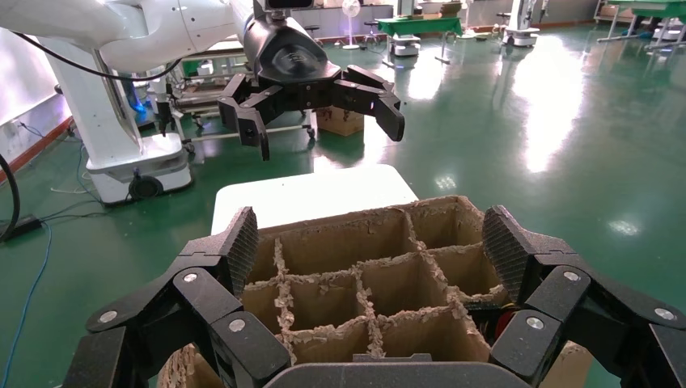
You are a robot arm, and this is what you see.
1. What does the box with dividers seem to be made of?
It seems to be made of brown cardboard.
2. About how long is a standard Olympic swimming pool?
50 metres
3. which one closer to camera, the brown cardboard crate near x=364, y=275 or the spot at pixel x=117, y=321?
spot at pixel x=117, y=321
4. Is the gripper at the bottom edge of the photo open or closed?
The gripper is open, with its two fingers spread well apart.
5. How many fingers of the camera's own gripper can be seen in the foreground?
Two fingers can be seen, one on each side.
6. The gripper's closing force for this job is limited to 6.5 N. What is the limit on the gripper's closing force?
The closing force is limited to 6.5 N.
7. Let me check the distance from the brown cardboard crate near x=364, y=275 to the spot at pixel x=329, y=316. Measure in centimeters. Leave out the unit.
7
